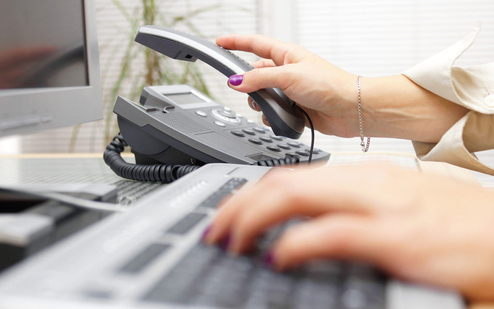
(1) What size is the silver bracelet at pixel 360,116 along its longest edge (millimeters)? Digits only.
Solution: 72
(2) What depth would a depth sensor at the camera report for the silver bracelet at pixel 360,116 (millimeters)? Digits only.
Solution: 616
